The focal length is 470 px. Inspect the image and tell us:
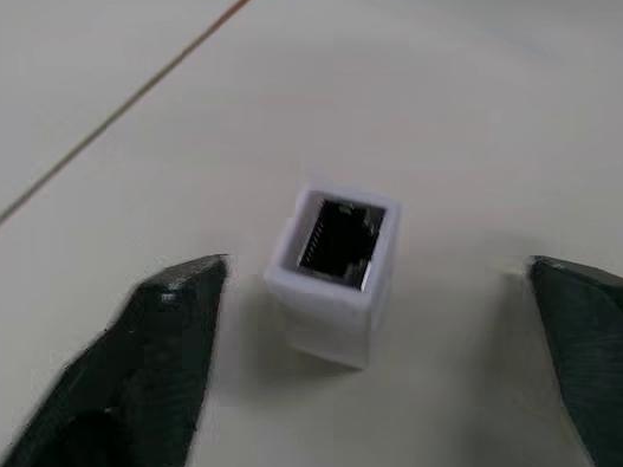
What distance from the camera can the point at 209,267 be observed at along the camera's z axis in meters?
0.089

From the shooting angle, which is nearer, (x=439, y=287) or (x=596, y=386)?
(x=596, y=386)

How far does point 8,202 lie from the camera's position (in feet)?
0.415

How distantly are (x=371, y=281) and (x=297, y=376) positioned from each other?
1.12 inches

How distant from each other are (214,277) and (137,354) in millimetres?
27

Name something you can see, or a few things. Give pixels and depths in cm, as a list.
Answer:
- white coupler (333, 274): 8.6 cm

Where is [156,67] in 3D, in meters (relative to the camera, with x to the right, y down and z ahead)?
(-0.051, -0.054, 0.155)

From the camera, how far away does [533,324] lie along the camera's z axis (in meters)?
0.095

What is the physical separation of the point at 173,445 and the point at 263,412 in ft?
0.074

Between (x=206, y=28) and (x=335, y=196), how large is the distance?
0.109m

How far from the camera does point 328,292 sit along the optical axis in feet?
0.260

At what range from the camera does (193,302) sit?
0.263 feet

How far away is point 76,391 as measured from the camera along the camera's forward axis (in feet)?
0.204

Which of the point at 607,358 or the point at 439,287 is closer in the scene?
the point at 607,358

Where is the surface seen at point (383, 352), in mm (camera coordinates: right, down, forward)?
(15, 25, 95)

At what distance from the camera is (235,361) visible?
95 mm

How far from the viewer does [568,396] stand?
7.7 cm

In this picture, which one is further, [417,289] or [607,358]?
[417,289]
